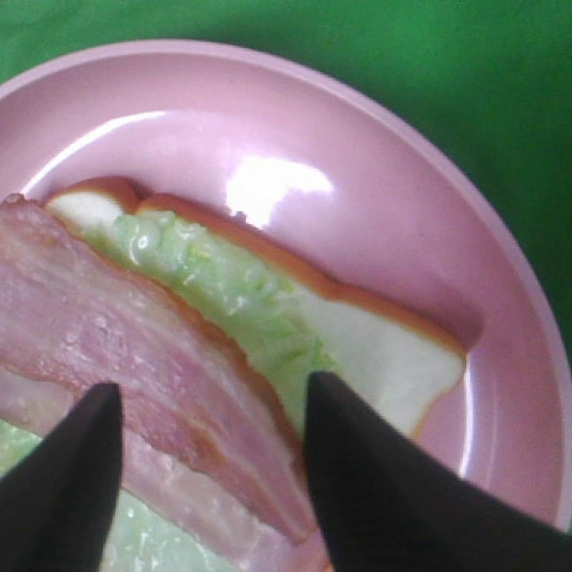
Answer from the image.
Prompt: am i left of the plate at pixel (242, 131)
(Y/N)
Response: Y.

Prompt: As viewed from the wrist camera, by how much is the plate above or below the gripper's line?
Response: Looks like 1.8 in up.

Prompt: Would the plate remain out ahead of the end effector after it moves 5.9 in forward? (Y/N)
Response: N.

